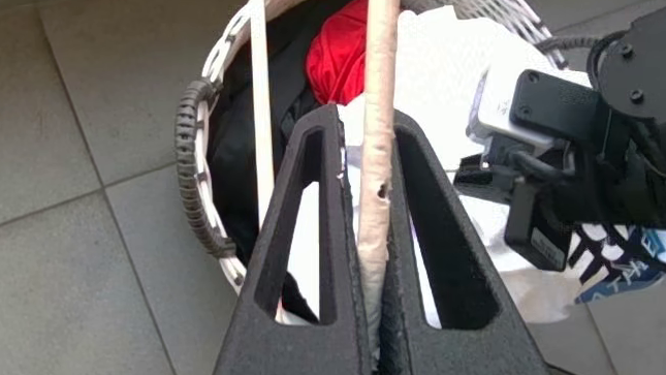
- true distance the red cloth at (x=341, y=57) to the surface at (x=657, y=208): 30.7 centimetres
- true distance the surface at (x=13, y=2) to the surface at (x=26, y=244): 27.7 centimetres
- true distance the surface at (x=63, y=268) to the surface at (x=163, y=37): 30.7 centimetres
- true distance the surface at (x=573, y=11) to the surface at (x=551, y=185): 91.9 centimetres
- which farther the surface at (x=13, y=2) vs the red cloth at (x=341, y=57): The surface at (x=13, y=2)
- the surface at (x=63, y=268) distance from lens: 73.6 centimetres
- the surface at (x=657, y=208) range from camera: 32.8 centimetres
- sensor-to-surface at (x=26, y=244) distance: 72.3 centimetres
